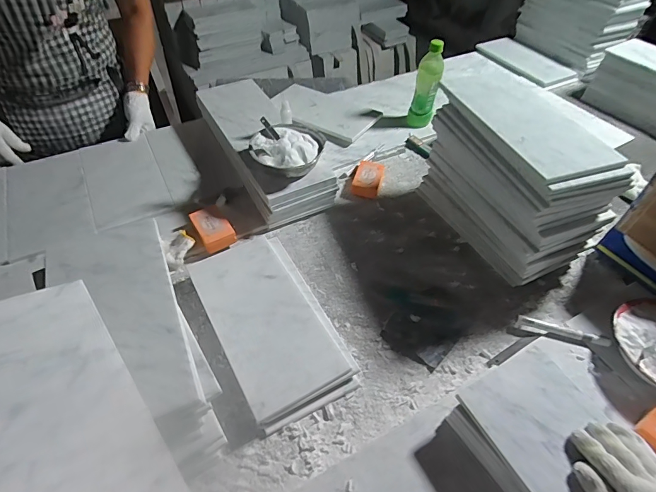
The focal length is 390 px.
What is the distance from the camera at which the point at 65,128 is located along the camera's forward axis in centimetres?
97.4

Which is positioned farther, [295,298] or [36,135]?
[36,135]

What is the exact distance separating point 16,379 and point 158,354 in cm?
13.2

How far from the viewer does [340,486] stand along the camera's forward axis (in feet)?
1.645

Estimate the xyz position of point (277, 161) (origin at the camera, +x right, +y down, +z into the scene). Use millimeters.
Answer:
(-97, -163, 758)

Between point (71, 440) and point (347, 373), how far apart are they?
362 mm

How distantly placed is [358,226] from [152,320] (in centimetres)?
45.3

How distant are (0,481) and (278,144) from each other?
633mm

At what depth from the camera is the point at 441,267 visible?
29.48 inches

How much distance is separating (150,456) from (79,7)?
0.914m

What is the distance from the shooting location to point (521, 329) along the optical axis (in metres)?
0.668

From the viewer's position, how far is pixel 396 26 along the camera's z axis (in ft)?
7.604

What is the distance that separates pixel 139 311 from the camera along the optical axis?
0.494 meters

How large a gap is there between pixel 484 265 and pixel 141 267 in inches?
23.62

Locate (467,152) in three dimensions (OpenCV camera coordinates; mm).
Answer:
(257, -173, 725)

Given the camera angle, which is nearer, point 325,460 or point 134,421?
point 134,421

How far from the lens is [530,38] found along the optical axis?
5.003ft

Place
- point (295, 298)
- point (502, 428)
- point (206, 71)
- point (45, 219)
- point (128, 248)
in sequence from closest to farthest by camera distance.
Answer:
point (502, 428) < point (128, 248) < point (295, 298) < point (45, 219) < point (206, 71)

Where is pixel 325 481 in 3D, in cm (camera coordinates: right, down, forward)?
(-0.3, 30.4, 50.7)

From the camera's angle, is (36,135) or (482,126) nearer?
(482,126)

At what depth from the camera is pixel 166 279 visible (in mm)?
529

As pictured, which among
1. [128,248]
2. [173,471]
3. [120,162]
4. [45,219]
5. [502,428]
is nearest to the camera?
[173,471]

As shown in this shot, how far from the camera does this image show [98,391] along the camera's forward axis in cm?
37.8
